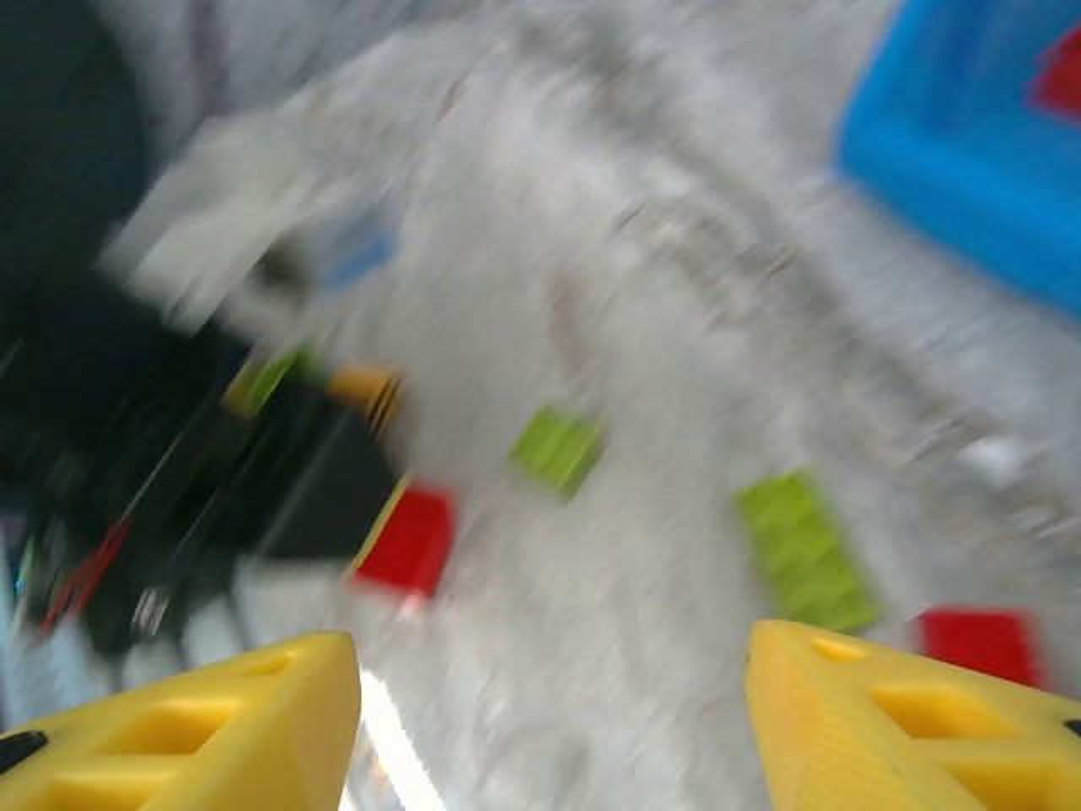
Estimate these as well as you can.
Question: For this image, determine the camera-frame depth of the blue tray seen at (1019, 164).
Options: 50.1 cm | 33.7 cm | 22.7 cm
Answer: 33.7 cm

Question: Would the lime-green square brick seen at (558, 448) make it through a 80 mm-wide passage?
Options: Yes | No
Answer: Yes

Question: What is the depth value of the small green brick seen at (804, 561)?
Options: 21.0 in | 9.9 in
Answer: 9.9 in

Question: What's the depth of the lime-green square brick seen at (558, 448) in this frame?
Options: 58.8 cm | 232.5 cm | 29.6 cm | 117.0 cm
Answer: 29.6 cm

